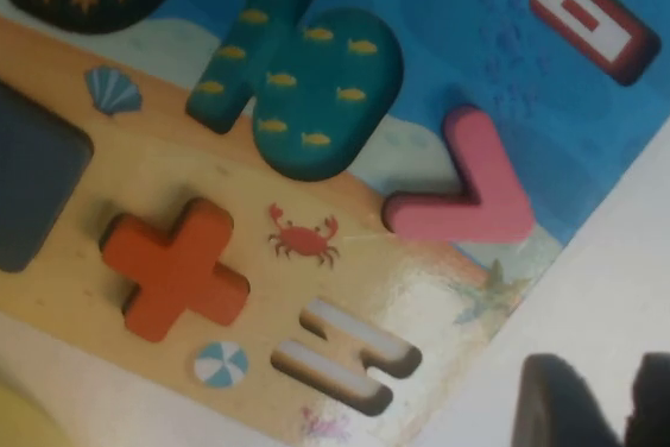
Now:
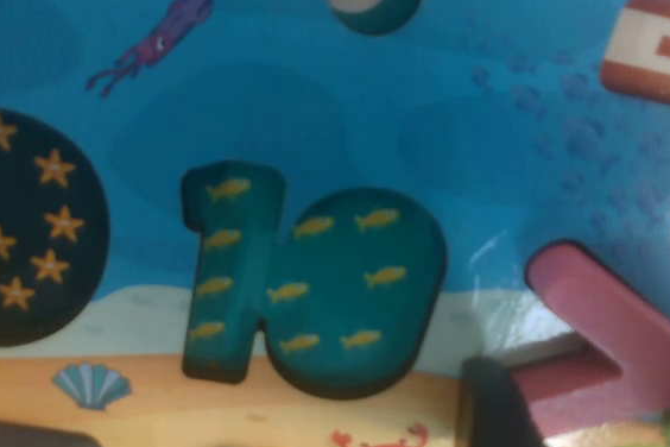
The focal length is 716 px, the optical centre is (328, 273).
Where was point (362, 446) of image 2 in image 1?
[288, 223]
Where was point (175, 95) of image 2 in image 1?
out of view
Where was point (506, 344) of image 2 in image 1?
[414, 173]
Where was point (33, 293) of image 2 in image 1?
[97, 1]
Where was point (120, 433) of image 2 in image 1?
[113, 144]
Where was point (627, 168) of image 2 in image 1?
[525, 70]
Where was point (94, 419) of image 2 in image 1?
[100, 122]
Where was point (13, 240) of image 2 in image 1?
out of view
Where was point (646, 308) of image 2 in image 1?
[511, 165]
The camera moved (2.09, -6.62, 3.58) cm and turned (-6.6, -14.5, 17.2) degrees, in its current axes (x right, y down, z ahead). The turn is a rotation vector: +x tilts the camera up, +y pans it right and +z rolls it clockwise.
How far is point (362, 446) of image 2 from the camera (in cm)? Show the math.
Match in image 1: (288, 223)
Lens distortion: small
Without the rotation = (288, 223) rotated by (6.6, 14.5, -17.2) degrees = (443, 125)
Shift in y = 125 - 446 = -321 px
Pixels from centre = 125 - 273 = -148 px
Depth = (focal length * move down - pixels from centre * move ahead) / shift = (716 * (-6.62) - (-148) * 3.58) / (-321) = (-4739.92 - (-529.84)) / (-321) = -4210.08 / (-321) = 13.1 cm
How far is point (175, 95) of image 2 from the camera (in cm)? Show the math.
Match in image 1: out of view, so can't triangulate
Depth ~ 10.3 cm
